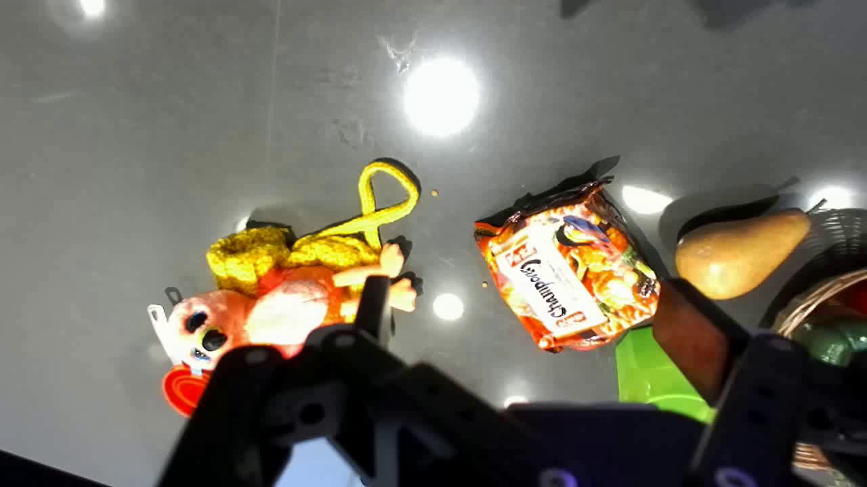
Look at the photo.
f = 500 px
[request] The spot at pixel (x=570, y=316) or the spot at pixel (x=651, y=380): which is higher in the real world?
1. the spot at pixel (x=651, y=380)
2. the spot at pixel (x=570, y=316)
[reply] 1
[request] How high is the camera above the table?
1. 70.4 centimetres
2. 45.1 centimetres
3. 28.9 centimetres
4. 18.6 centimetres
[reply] 2
